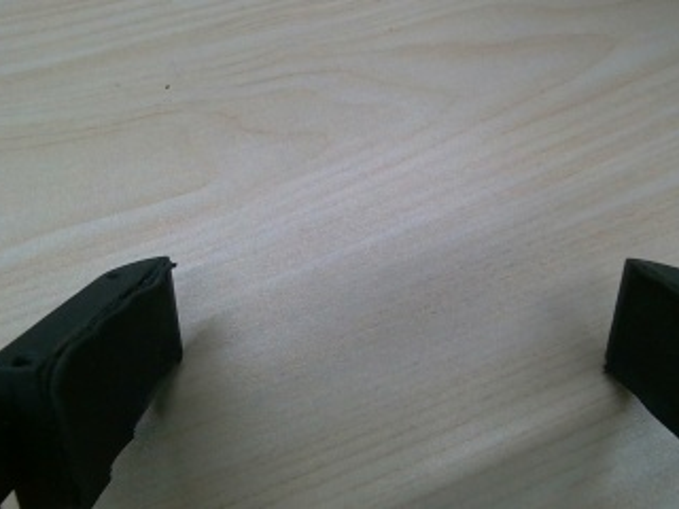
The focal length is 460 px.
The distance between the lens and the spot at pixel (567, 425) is 9.1 cm.
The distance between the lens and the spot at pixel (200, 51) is 14.1 cm.
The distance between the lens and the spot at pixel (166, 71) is 13.8 cm.
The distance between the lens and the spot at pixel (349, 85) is 13.3 cm.
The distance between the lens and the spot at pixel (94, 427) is 6.4 cm.
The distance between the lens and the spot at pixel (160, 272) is 8.2 cm.
